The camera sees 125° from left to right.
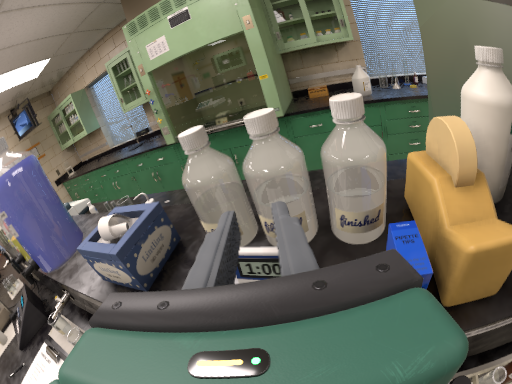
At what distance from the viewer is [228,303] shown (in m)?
0.064

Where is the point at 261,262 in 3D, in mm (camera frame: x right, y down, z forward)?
(5, 64, 205)

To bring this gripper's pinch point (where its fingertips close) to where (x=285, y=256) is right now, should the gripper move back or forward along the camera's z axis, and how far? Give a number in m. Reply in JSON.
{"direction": "back", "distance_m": 0.081}

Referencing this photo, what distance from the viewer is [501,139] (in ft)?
0.519

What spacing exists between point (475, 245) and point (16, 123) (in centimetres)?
480.6

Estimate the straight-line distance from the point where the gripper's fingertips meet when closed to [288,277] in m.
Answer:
0.114

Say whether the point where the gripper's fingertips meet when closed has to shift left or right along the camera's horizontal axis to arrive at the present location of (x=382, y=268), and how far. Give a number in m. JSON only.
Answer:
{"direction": "right", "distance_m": 0.039}

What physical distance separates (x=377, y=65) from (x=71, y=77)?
483.5 cm

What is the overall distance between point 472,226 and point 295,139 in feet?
6.679

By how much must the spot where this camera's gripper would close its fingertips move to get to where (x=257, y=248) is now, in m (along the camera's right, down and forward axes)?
(0.002, 0.029, 0.024)

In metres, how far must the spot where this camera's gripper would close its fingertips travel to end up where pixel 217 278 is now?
0.089

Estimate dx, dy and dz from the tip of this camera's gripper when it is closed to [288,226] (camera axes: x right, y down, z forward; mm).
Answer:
(19, -3, -53)

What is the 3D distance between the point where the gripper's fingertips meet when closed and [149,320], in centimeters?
13.0

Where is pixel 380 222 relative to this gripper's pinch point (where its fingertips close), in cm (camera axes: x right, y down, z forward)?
(13.7, 1.1, 4.7)

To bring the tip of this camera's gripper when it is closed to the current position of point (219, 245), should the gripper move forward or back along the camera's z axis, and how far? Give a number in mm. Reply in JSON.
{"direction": "back", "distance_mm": 57}

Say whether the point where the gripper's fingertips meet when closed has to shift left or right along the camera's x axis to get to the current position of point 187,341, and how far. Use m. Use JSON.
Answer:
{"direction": "left", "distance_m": 0.017}

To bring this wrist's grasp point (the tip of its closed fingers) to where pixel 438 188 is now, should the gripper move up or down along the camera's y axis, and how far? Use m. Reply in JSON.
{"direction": "up", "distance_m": 0.026}

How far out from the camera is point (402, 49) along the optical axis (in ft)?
6.357

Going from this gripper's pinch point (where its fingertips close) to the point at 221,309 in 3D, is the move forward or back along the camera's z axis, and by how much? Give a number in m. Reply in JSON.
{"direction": "back", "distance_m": 0.122}

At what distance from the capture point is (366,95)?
183.4 centimetres
